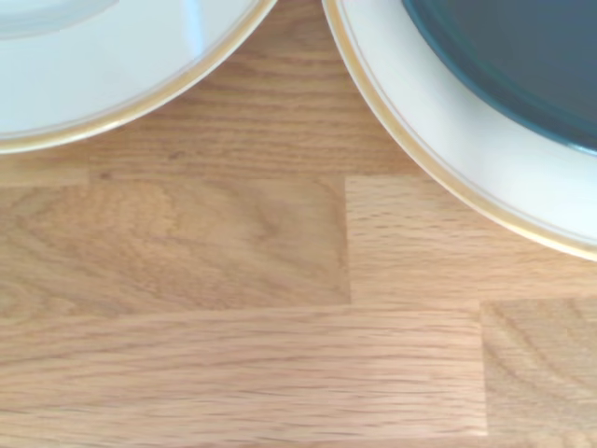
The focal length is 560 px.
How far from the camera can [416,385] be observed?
0.23 metres

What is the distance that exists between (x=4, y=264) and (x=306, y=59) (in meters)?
0.15

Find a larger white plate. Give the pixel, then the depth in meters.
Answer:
(486,168), 0.215 meters

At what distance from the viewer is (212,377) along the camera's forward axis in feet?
0.75

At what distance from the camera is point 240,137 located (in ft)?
0.76

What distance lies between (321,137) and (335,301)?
0.225 ft

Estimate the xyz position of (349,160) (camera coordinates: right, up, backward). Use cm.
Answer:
(1.8, 2.8, -23.3)

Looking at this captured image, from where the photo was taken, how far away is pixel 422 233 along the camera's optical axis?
0.23m

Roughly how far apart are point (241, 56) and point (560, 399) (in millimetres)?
195

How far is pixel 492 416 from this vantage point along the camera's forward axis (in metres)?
0.23

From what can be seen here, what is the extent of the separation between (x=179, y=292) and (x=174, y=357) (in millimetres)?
26

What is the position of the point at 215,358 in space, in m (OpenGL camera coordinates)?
(-0.037, -0.054, -0.229)

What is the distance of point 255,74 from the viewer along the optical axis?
232 millimetres

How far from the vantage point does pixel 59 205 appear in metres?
0.23

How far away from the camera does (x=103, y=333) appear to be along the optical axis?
0.741 feet
